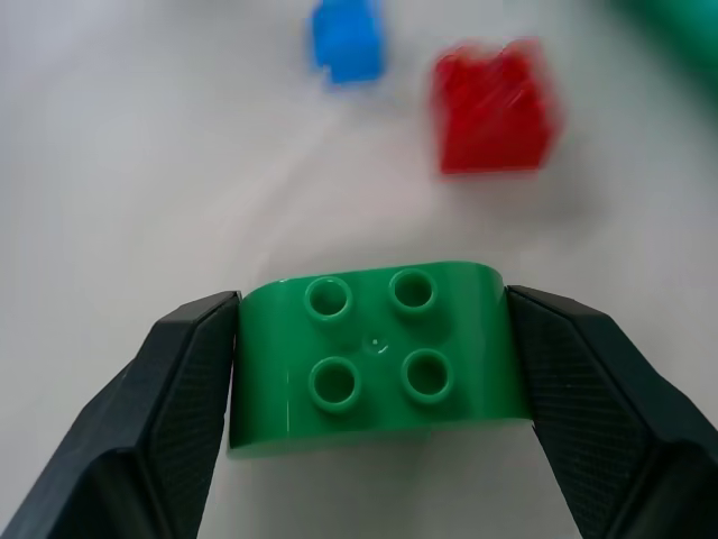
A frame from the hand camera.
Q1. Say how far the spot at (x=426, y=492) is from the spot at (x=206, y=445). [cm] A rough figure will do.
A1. approx. 4 centimeters

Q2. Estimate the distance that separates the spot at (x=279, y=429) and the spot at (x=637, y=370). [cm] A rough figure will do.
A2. approx. 6 centimeters

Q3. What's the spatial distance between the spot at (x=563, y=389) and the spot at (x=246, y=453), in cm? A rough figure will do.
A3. approx. 6 centimeters

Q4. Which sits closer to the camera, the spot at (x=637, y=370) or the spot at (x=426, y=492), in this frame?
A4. the spot at (x=637, y=370)

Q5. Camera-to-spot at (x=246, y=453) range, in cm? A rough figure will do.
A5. approx. 9 centimeters

